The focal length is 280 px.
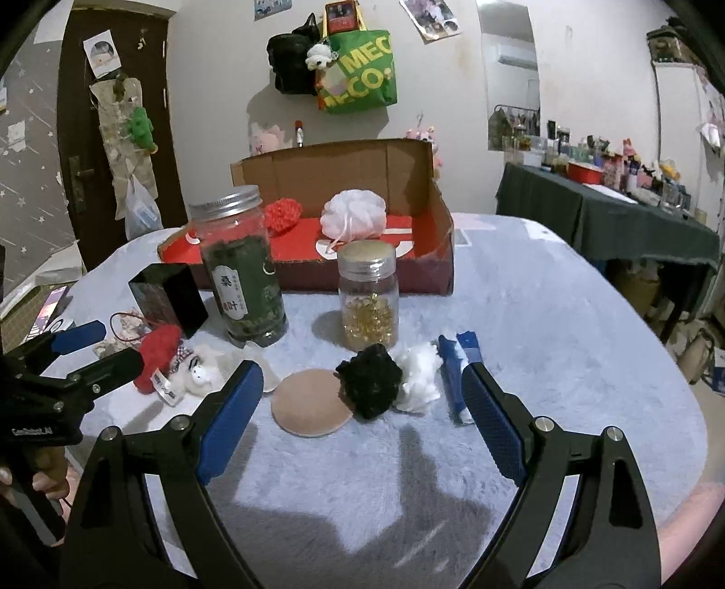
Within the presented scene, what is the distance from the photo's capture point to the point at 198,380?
172 millimetres

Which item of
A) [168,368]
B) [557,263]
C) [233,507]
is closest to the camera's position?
[233,507]

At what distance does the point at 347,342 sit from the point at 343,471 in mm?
107

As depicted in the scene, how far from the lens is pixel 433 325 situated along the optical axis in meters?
0.232

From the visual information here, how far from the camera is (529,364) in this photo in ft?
0.583

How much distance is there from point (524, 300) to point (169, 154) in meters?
1.837

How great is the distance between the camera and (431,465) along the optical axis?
12.7 cm

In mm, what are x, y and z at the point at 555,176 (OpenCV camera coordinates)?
(790, -455, 860)

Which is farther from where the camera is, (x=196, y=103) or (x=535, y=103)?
(x=196, y=103)

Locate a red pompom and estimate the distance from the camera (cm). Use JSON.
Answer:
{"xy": [283, 215], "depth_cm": 42.9}

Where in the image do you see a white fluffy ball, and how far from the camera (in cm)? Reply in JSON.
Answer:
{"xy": [419, 371], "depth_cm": 16.5}

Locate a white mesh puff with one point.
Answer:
(353, 217)

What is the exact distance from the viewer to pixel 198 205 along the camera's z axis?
0.541ft

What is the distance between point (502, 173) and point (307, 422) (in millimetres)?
1421

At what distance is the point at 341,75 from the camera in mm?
889

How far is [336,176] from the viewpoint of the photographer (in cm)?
47.0

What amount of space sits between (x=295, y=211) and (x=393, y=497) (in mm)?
433

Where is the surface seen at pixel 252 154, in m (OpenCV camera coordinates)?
(-0.552, -0.686, 1.243)

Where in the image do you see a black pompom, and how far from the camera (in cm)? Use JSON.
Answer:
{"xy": [369, 378], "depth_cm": 15.6}

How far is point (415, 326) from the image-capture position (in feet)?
0.763

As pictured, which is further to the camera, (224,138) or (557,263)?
(224,138)

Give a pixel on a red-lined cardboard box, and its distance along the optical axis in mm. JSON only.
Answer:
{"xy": [435, 267], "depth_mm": 247}
